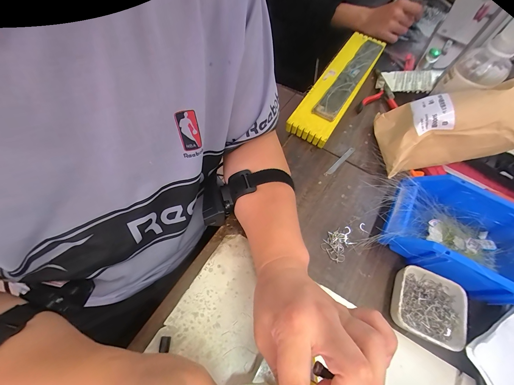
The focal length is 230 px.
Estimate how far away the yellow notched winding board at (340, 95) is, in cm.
50.0
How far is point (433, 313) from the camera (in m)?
0.294
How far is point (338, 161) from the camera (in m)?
0.422
